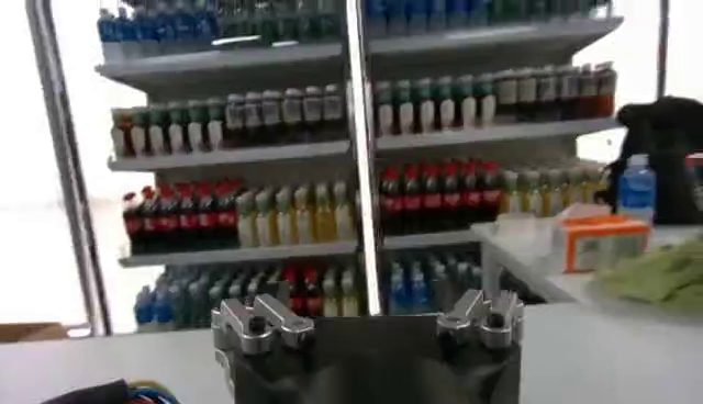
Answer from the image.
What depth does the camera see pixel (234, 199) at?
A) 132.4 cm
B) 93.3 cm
A) 132.4 cm

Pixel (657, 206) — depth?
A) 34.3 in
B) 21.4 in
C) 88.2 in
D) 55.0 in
A) 34.3 in

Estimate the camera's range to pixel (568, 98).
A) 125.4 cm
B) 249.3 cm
A) 125.4 cm

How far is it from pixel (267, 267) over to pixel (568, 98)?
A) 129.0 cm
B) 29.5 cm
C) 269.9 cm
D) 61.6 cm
A) 129.0 cm

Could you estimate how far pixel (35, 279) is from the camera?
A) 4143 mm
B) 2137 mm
B) 2137 mm

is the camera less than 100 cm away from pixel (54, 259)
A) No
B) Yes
A) No

